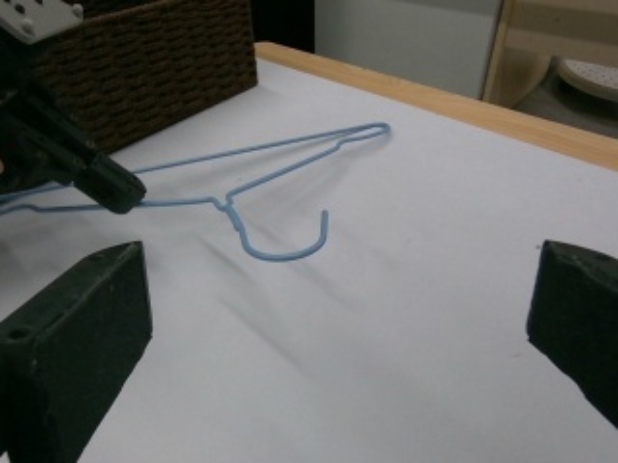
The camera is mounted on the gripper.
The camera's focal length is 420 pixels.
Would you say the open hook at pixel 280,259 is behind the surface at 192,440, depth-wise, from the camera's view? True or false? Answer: True
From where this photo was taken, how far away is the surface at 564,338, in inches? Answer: 3.4 in
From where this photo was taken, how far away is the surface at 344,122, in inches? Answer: 17.6 in
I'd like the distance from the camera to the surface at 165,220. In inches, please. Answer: 13.5 in
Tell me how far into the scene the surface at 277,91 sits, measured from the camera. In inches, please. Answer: 20.2 in
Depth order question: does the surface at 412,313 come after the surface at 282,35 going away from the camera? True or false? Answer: False
